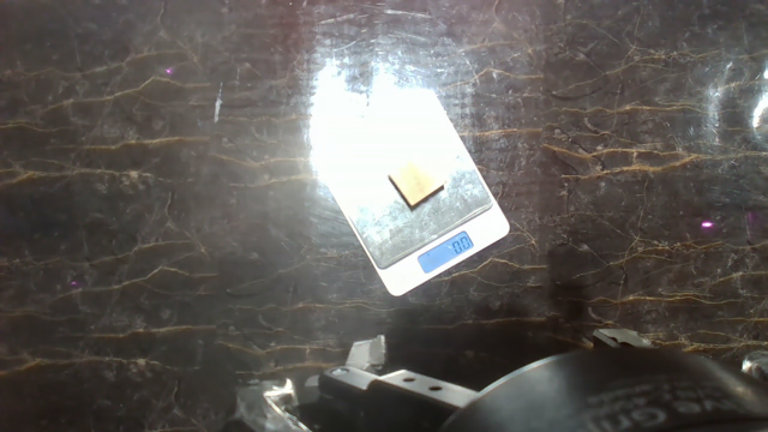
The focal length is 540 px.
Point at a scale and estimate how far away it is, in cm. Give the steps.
Position in the image: (382, 127)
Endpoints: (339, 70), (451, 265)
Span in pixels = sqrt((451 - 339)^2 + (265 - 70)^2) = 225 px
Physical span: about 17.4 cm
Distance = focal length * physical span / span in pixels = 540 * 17.4 / 225 = 41.8 cm
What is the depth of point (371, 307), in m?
0.42
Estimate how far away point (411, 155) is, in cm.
41.6
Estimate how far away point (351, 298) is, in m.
0.42
